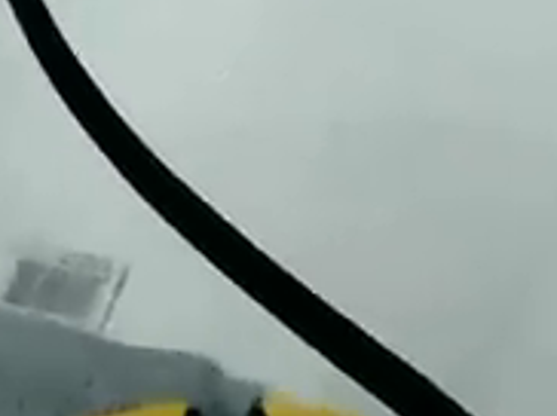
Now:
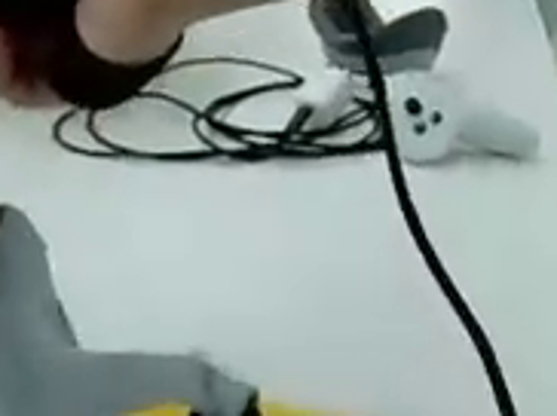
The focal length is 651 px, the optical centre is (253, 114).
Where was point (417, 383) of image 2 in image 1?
[402, 299]
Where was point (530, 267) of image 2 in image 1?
[524, 42]
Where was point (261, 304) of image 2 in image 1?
[60, 169]
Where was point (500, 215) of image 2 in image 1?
out of view
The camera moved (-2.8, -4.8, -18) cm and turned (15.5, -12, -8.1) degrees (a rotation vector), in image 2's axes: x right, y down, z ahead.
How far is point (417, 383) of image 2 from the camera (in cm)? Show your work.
In image 1: (402, 299)
Lens distortion: too large to triangulate
Estimated depth ≈ 30.2 cm
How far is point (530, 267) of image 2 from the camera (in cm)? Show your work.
In image 1: (524, 42)
Lens distortion: too large to triangulate
Estimated depth ≈ 39.0 cm
